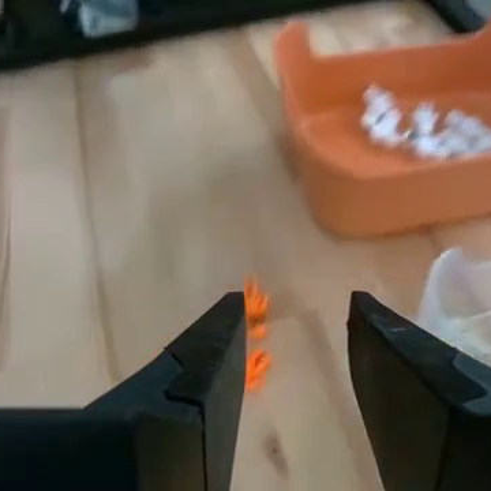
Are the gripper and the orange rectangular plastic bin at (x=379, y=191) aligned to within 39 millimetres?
No
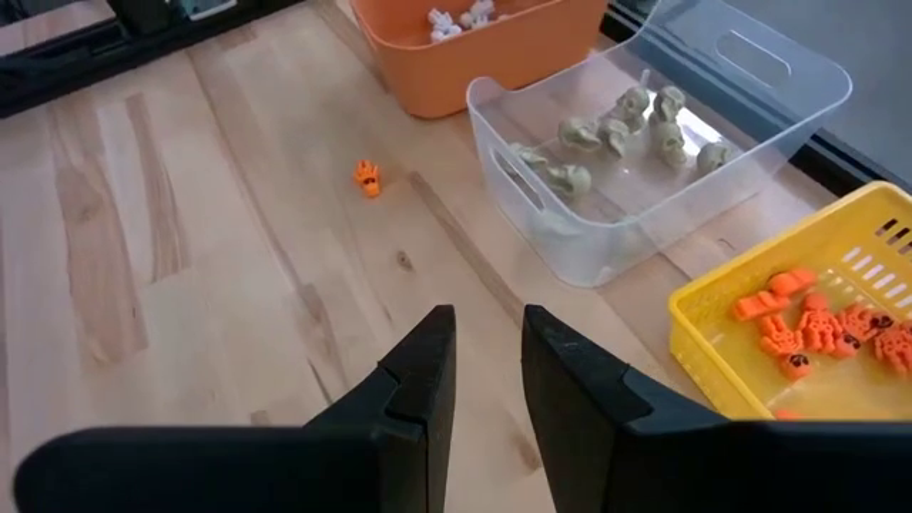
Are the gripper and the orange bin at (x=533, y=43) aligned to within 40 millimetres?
No
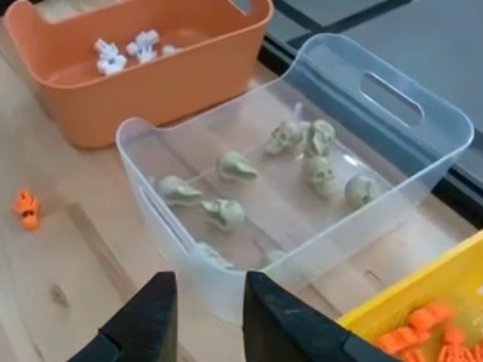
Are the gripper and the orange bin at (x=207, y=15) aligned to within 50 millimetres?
No
